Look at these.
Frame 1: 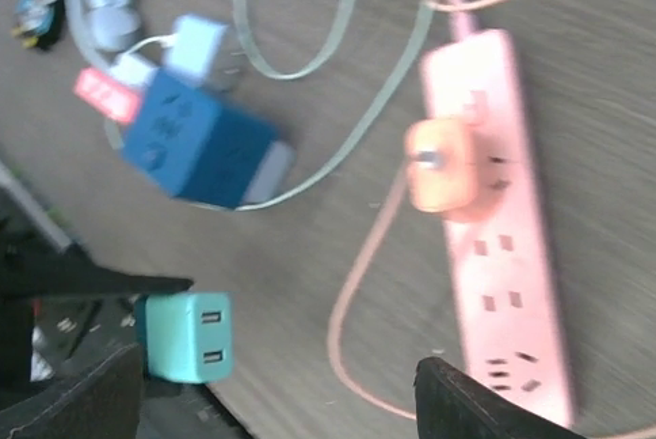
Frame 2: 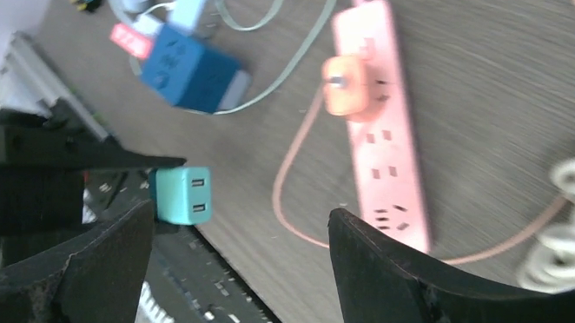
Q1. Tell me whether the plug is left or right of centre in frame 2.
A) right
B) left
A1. B) left

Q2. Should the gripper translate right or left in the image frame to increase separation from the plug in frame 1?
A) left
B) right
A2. B) right

